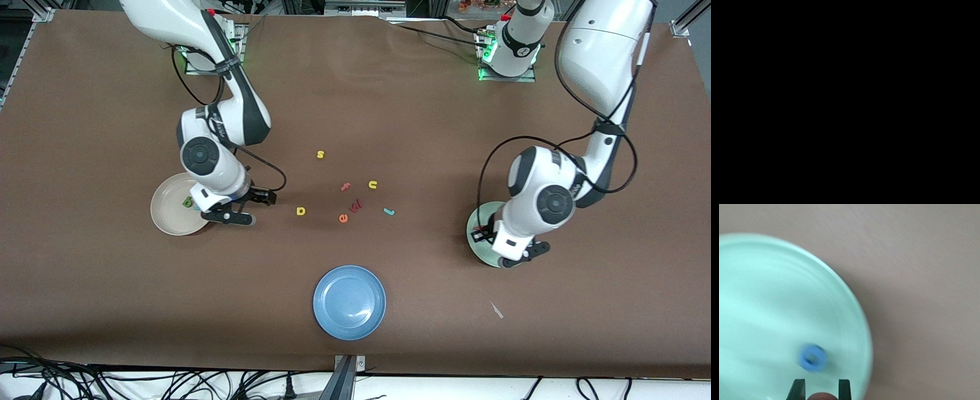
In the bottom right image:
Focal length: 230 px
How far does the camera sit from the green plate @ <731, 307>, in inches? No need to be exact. approximately 8 in
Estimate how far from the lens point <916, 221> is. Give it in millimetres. approximately 213 mm
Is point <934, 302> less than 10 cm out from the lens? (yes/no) no
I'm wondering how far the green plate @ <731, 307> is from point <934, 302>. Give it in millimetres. approximately 190 mm
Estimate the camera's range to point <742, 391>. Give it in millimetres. approximately 220 mm
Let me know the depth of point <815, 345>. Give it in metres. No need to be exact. approximately 0.22 m
